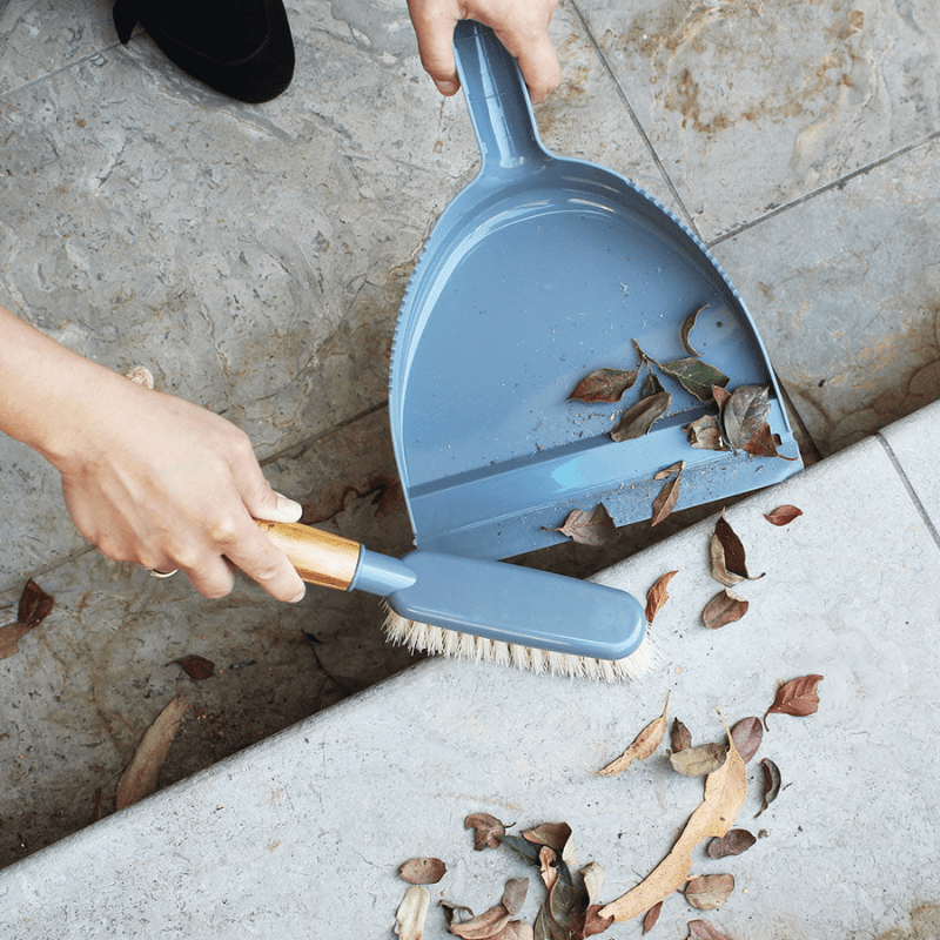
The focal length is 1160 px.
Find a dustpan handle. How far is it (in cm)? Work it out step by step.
Position in the image: (496, 99)
Opposite edges: (468, 20), (521, 167)
Apparent size = sqrt((521 - 468)^2 + (167 - 20)^2) = 156 px
Actual size ≈ 9.1 cm
Depth = focal length * actual size / apparent size = 1160 * 9.1 / 156 = 67.7 cm
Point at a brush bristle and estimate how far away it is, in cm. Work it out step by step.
Position in the image: (517, 651)
Opposite edges: (385, 632), (651, 670)
Apparent size = sqrt((651 - 385)^2 + (670 - 632)^2) = 269 px
Actual size ≈ 16.2 cm
Depth = focal length * actual size / apparent size = 1160 * 16.2 / 269 = 69.9 cm
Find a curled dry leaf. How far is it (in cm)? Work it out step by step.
Position in the image: (693, 832)
Opposite edges: (625, 919), (743, 761)
Apparent size = sqrt((743 - 625)^2 + (919 - 761)^2) = 197 px
Actual size ≈ 12.0 cm
Depth = focal length * actual size / apparent size = 1160 * 12.0 / 197 = 70.7 cm
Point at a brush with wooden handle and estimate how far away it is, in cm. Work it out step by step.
Position in the image: (483, 605)
Opposite edges: (261, 528), (652, 651)
Apparent size = sqrt((652 - 261)^2 + (651 - 528)^2) = 410 px
Actual size ≈ 23.3 cm
Depth = focal length * actual size / apparent size = 1160 * 23.3 / 410 = 65.9 cm
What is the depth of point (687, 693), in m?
0.721
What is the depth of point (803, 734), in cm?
71.6
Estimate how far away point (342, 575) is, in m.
0.618
